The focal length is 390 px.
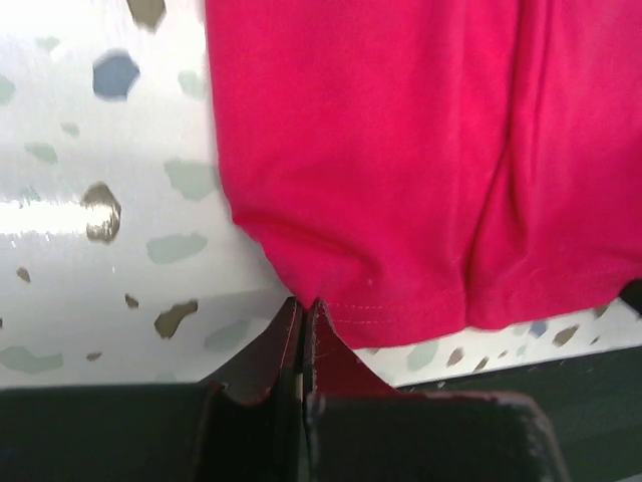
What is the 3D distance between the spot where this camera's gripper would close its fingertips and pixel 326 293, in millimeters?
14

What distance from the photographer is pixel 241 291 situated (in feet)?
0.52

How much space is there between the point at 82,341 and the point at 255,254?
0.231 ft

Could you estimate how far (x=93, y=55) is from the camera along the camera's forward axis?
0.12 m

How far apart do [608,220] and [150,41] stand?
0.719ft

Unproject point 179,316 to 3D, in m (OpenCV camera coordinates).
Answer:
(-0.058, 0.028, 0.153)

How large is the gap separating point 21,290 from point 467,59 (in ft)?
0.62

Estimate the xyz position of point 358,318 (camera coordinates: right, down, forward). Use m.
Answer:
(0.013, 0.032, 0.168)

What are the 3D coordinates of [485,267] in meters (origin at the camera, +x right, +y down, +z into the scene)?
(0.075, 0.011, 0.185)

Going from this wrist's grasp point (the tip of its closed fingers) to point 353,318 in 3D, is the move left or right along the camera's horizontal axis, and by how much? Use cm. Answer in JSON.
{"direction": "right", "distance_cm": 1.9}

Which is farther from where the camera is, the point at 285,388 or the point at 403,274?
the point at 403,274

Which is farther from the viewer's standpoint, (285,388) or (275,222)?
(275,222)

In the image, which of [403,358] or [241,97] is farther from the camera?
[403,358]

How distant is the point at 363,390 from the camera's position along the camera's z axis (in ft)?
0.25

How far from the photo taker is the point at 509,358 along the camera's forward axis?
225 mm

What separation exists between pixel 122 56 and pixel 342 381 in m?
0.12

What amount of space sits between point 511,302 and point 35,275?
20.6 cm

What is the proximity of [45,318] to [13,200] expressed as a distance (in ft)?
0.14

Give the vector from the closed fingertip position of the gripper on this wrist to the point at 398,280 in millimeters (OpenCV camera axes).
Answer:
(38, -9, 18)

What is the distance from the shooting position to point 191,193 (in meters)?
0.14

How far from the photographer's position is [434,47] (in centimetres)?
15.0

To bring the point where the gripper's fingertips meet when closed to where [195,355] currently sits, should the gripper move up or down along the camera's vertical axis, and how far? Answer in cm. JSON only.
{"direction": "down", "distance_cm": 2.1}

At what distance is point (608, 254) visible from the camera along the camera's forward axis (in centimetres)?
19.8

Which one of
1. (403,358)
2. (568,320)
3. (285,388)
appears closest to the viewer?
(285,388)

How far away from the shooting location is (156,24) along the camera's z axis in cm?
12.5

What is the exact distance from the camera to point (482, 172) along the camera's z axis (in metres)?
0.18

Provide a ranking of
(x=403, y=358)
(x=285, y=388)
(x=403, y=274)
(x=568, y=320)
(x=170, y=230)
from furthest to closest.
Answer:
(x=568, y=320)
(x=403, y=358)
(x=403, y=274)
(x=170, y=230)
(x=285, y=388)
